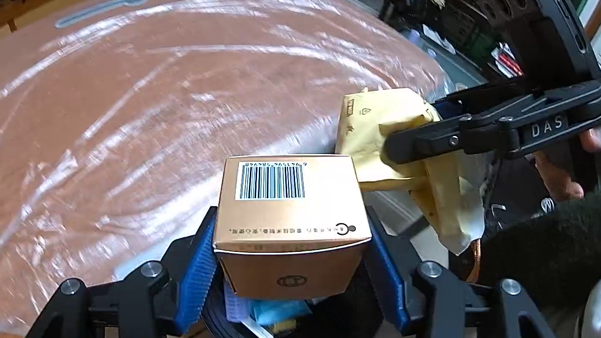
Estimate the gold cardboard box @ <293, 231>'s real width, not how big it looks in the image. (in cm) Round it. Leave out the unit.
5
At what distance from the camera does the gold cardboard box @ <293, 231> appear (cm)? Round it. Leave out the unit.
10
